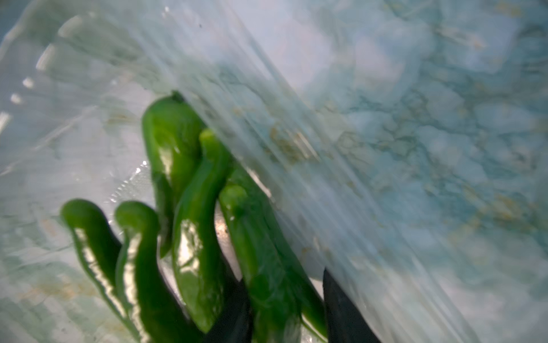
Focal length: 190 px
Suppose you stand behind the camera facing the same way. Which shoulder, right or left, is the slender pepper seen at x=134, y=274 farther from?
right
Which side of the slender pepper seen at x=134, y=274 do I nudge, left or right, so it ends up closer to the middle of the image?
left
